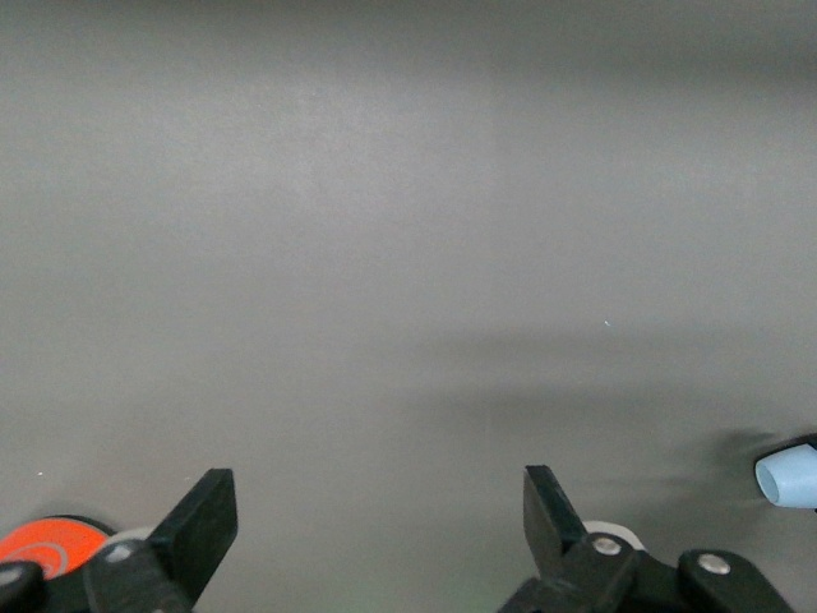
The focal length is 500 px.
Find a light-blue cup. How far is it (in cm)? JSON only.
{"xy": [787, 473], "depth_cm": 55.2}
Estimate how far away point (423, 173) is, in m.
0.547
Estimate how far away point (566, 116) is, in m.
0.536
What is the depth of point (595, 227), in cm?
55.8
